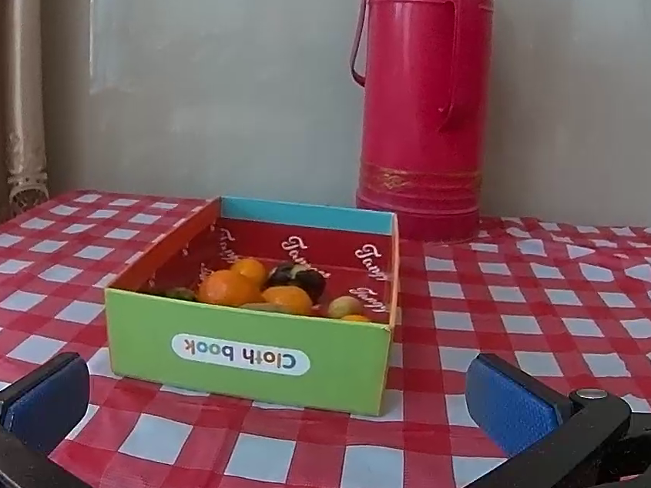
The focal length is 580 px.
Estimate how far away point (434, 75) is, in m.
0.522
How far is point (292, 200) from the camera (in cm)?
72.7
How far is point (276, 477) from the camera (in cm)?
23.7
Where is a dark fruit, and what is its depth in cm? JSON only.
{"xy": [303, 276], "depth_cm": 39.7}
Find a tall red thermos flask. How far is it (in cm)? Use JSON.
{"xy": [427, 8], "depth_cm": 50.8}
